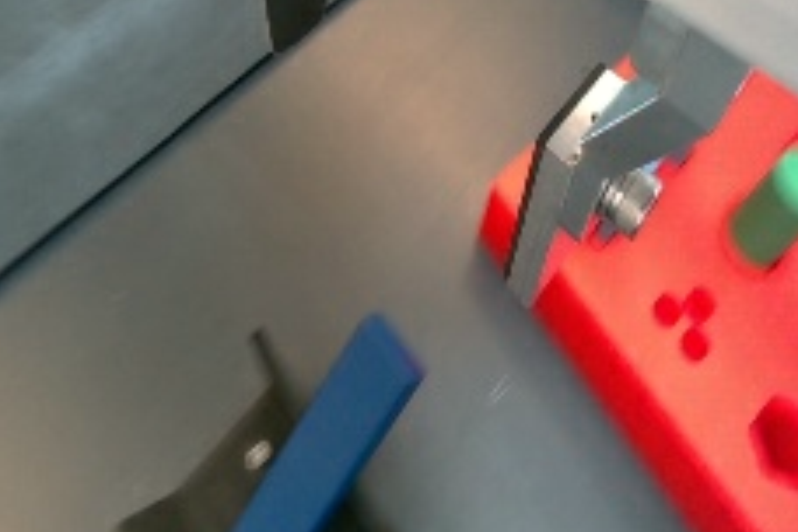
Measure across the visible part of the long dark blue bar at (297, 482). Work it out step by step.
Actual span ≈ 3.5 cm
Edges: (271, 465), (333, 506)
Span in pixels = sqrt((333 - 271)^2 + (506 - 465)^2) = 74 px
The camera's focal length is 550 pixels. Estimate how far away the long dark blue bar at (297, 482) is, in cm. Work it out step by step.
Distance = focal length * actual span / span in pixels = 550 * 3.5 / 74 = 26.0 cm
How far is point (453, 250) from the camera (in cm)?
38.9
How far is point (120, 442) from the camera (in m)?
0.336
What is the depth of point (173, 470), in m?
0.330
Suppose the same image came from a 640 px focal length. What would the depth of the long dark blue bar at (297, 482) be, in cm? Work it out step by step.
Distance = focal length * actual span / span in pixels = 640 * 3.5 / 74 = 30.3 cm
